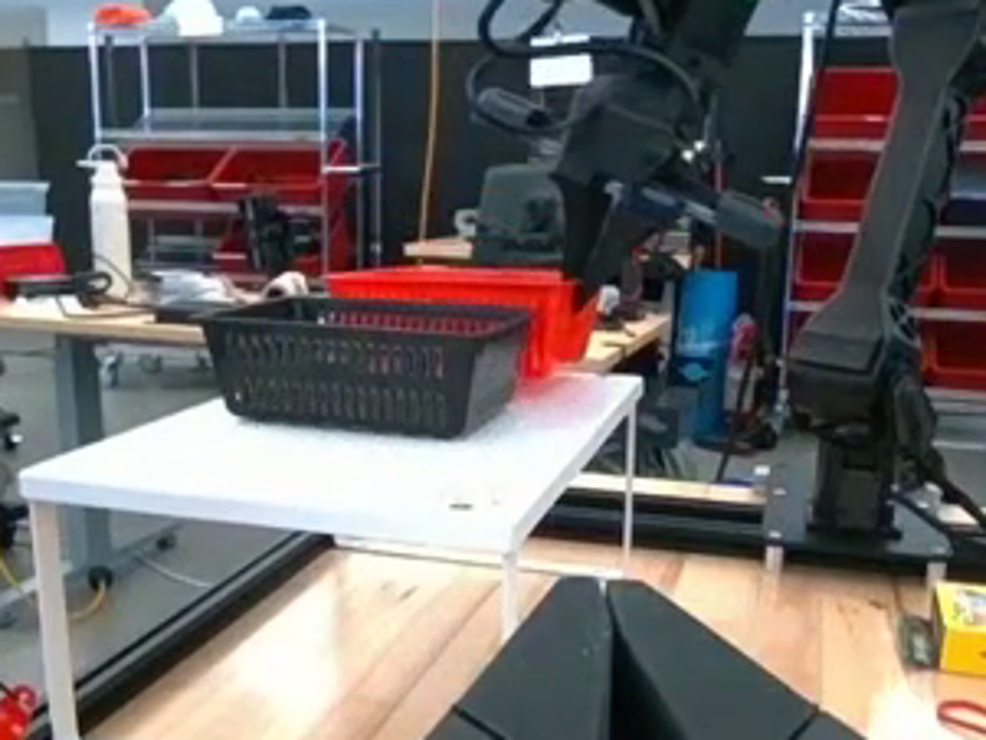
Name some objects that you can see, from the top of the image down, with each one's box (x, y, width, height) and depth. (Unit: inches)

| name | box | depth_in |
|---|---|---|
| red storage bin | [210, 141, 137, 65] | 176.6 |
| red storage bin | [124, 144, 109, 59] | 179.2 |
| white bottle | [82, 147, 52, 151] | 103.7 |
| black plastic basket | [203, 298, 328, 141] | 19.8 |

